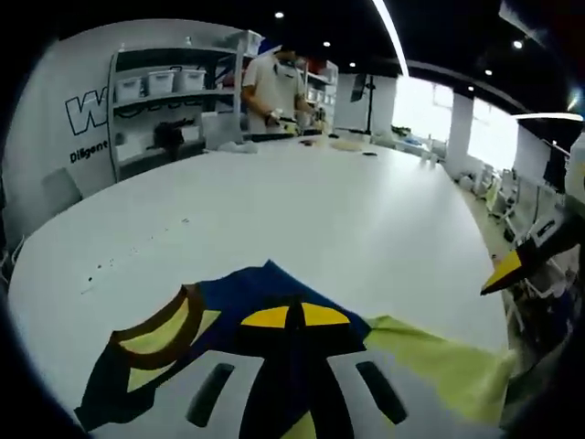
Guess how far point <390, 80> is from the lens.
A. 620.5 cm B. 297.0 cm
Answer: B
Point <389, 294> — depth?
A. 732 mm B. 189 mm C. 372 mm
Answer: B
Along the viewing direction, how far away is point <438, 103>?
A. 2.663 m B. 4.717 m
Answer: A
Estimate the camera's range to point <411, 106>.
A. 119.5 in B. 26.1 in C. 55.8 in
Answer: A
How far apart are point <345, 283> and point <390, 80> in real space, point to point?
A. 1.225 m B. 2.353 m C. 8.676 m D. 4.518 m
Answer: D
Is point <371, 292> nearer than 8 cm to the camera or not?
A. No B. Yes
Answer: A
